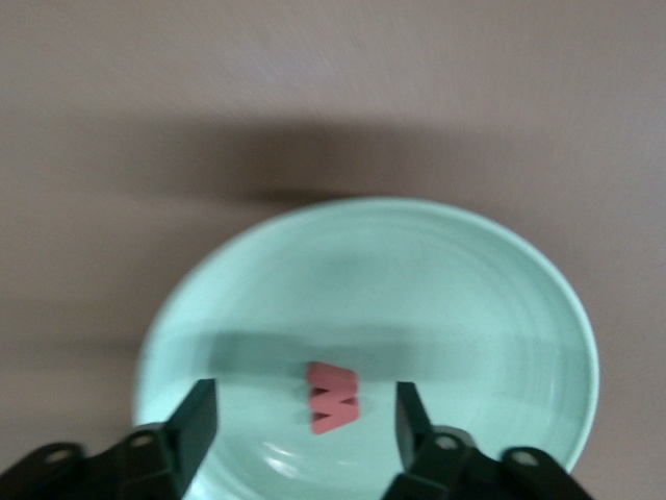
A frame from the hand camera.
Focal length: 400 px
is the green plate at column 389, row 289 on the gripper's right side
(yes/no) yes
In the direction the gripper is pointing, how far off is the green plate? roughly 1.8 cm
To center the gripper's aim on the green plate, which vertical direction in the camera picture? up
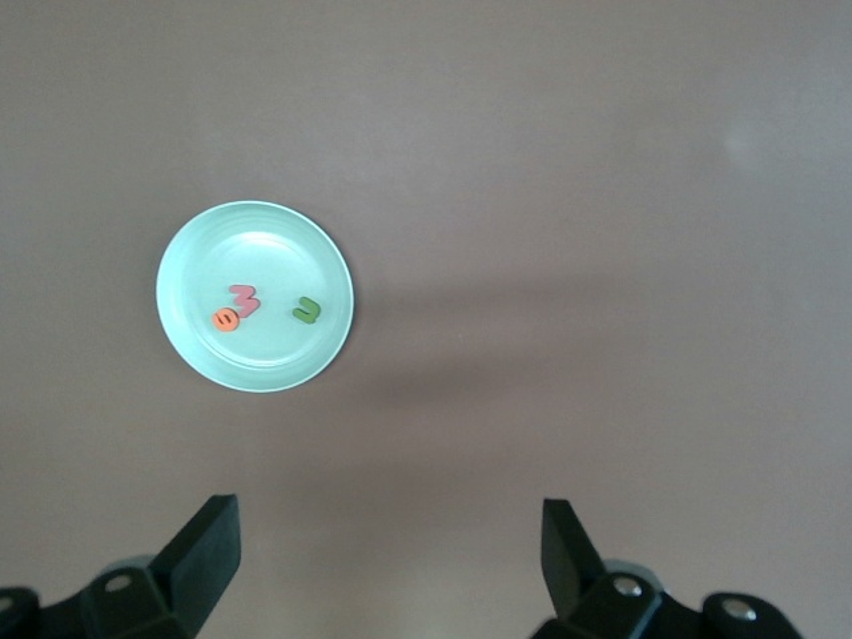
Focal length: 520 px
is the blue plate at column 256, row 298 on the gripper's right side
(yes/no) no
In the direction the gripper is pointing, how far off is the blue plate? roughly 39.0 cm
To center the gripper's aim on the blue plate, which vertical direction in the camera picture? up
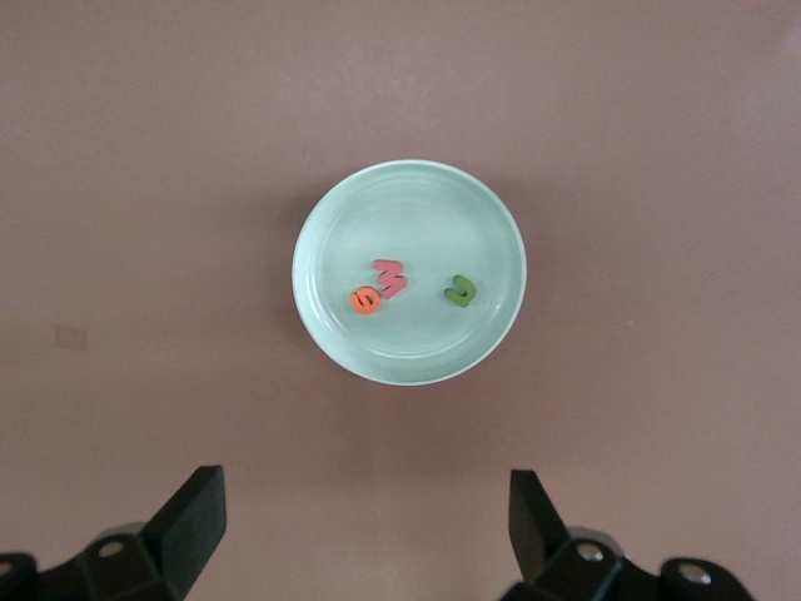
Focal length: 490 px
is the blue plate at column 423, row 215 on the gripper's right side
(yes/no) yes
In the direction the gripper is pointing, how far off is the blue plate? roughly 26.8 cm
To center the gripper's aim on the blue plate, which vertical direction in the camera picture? up
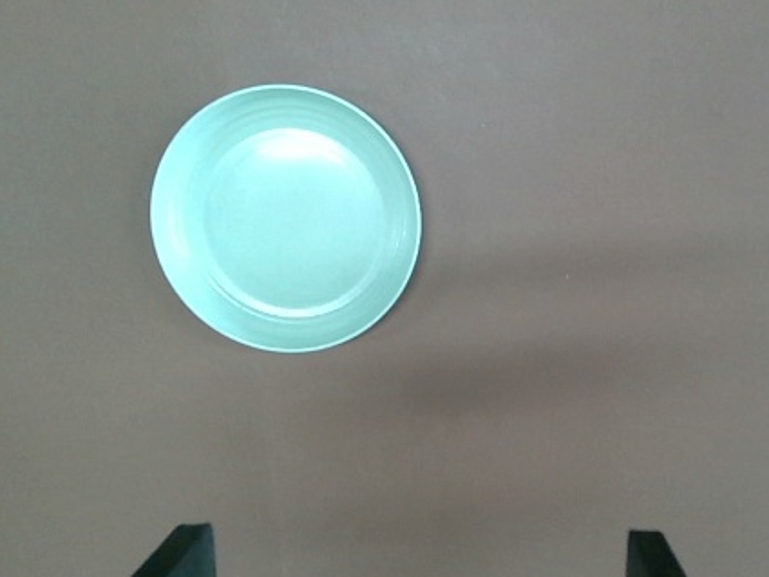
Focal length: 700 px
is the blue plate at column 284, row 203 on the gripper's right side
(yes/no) no
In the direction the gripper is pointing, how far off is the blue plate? roughly 38.4 cm
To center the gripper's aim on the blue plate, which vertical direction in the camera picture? up
